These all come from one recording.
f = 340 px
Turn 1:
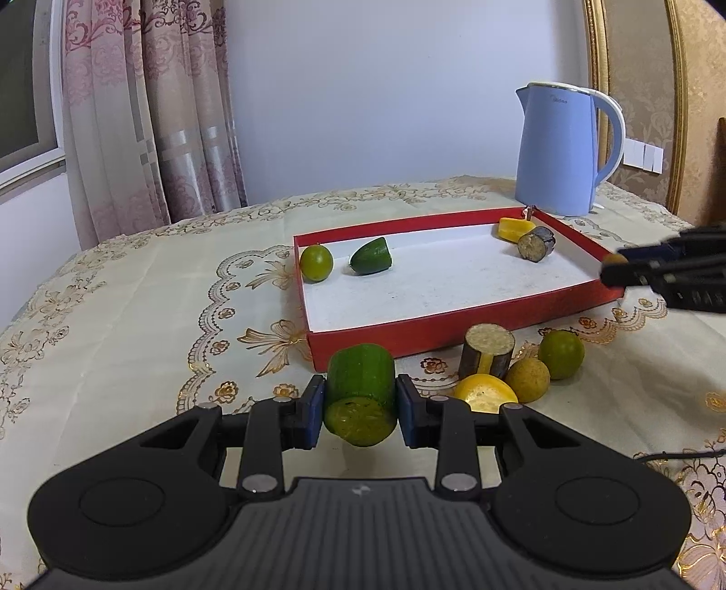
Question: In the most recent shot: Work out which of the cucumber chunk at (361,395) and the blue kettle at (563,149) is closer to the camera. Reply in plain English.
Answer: Between the blue kettle at (563,149) and the cucumber chunk at (361,395), the nearer to the camera turns out to be the cucumber chunk.

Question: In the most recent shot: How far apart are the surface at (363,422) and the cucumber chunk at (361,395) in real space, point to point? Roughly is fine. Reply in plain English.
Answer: The Euclidean distance from the surface at (363,422) to the cucumber chunk at (361,395) measures 14mm.

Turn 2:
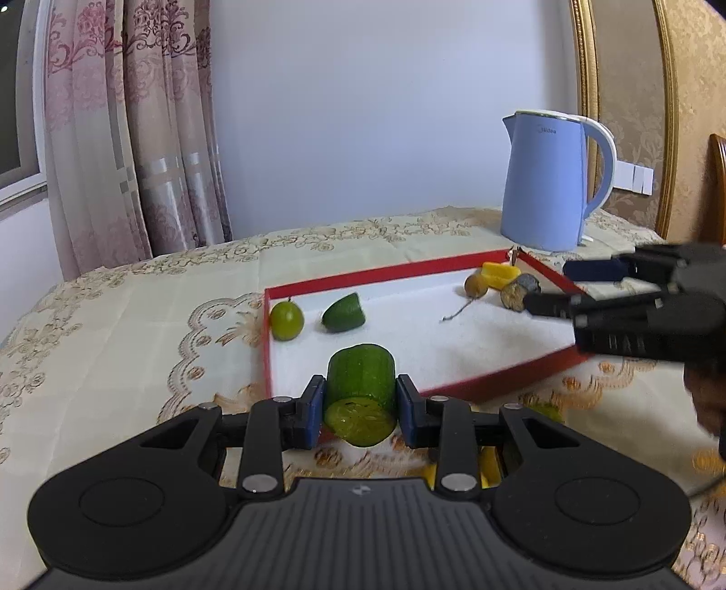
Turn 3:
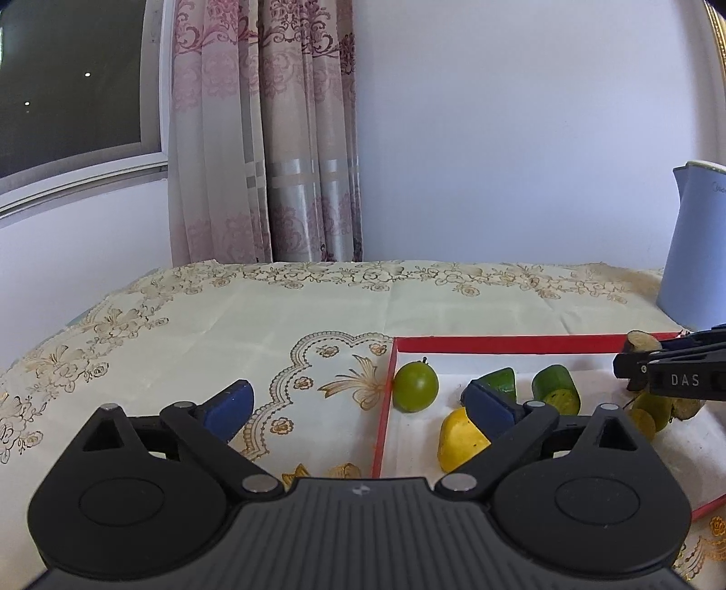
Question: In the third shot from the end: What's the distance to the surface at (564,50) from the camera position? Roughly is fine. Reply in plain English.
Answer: From where the picture was taken, the surface at (564,50) is about 713mm away.

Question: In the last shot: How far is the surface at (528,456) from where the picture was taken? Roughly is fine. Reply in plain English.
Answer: Relative to the camera, the surface at (528,456) sits at a depth of 69mm.

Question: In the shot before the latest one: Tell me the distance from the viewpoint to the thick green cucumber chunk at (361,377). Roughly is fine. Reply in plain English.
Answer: The camera sees the thick green cucumber chunk at (361,377) at a depth of 133mm.

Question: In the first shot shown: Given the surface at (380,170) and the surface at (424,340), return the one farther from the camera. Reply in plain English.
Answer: Checking the surface at (380,170) against the surface at (424,340), the farther from the camera turns out to be the surface at (380,170).

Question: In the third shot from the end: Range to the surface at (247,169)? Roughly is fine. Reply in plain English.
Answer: In camera coordinates, the surface at (247,169) has a depth of 1235mm.

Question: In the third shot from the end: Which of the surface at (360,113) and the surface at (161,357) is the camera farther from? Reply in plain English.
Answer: Of the surface at (360,113) and the surface at (161,357), the one farther from the camera is the surface at (360,113).

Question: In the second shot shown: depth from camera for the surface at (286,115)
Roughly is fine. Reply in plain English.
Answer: The camera's distance to the surface at (286,115) comes out to 1076mm.

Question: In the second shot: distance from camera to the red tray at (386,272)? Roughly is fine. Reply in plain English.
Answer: The camera sees the red tray at (386,272) at a depth of 378mm.

